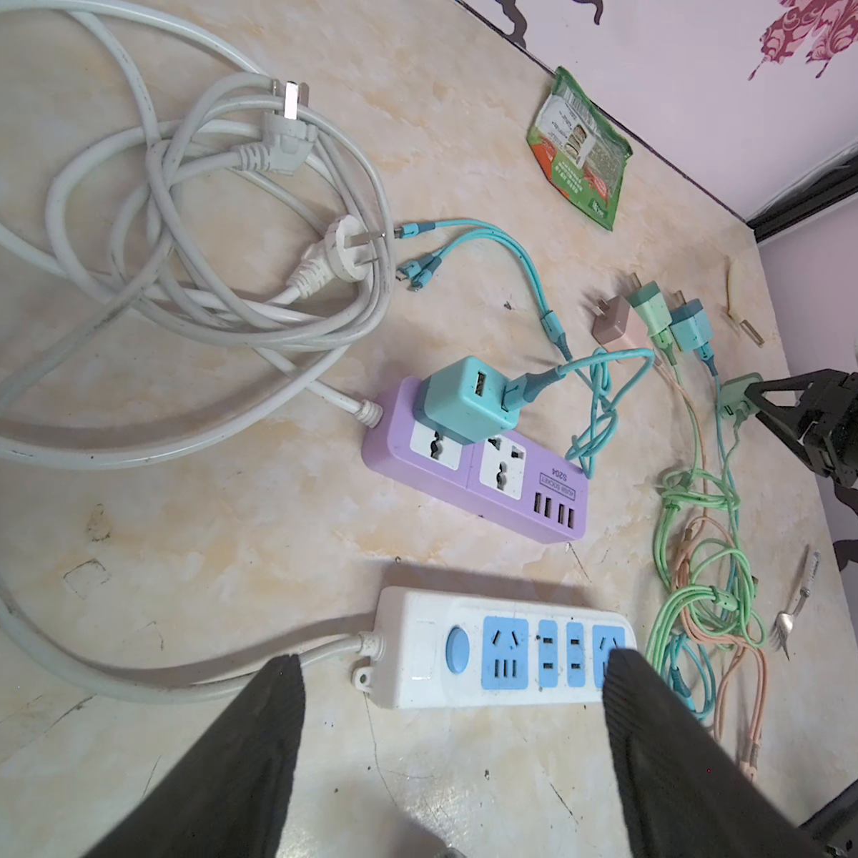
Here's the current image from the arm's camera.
Input: Exceeds 8 centimetres in width: the teal charger?
A. No
B. Yes
Output: A
Input: What's the z-distance of the teal charger from the camera?
A. 23.6 centimetres
B. 10.7 centimetres
C. 15.9 centimetres
Output: A
